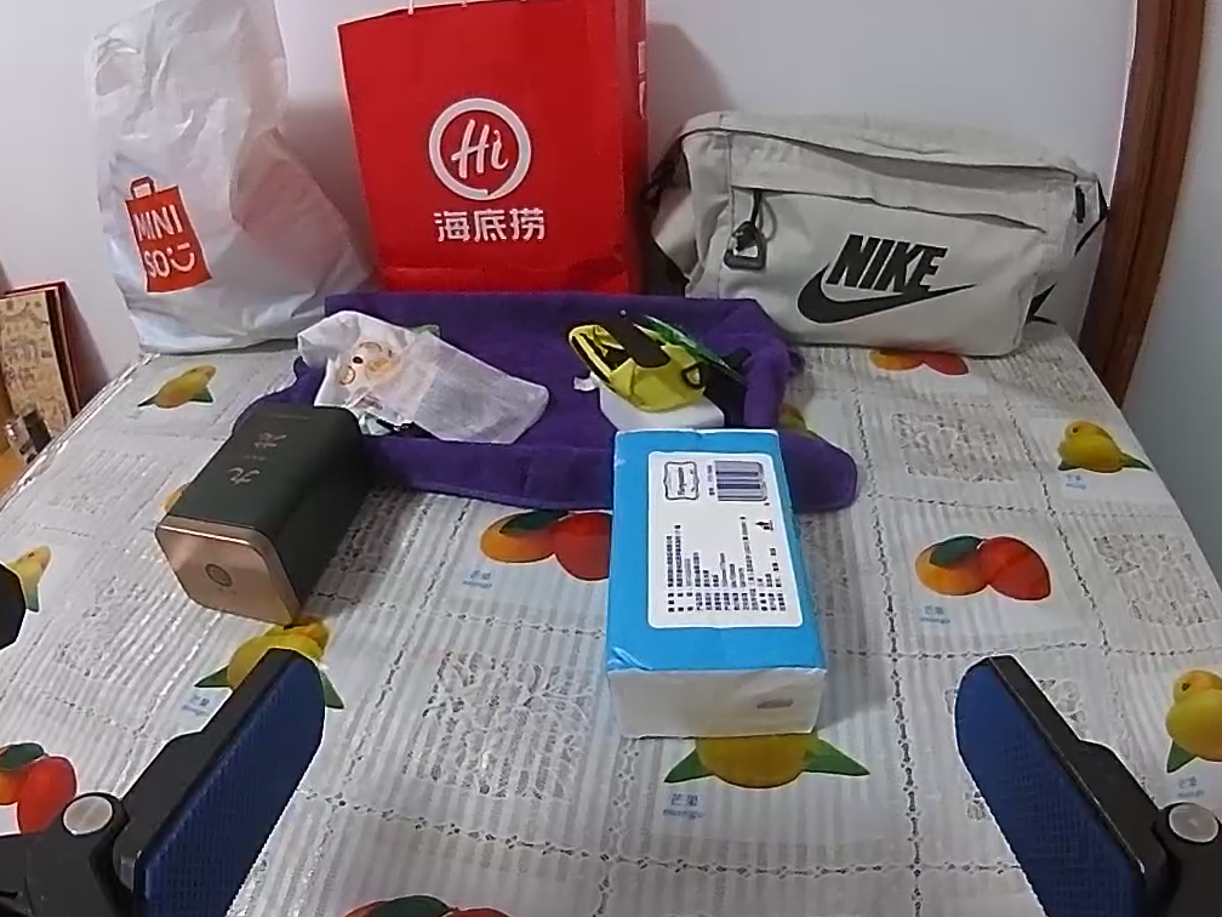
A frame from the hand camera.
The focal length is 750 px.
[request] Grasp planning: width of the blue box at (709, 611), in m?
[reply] 0.086 metres
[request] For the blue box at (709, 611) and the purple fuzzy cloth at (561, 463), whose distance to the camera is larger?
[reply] the purple fuzzy cloth
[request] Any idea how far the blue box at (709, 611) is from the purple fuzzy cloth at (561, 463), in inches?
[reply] 6.1 inches
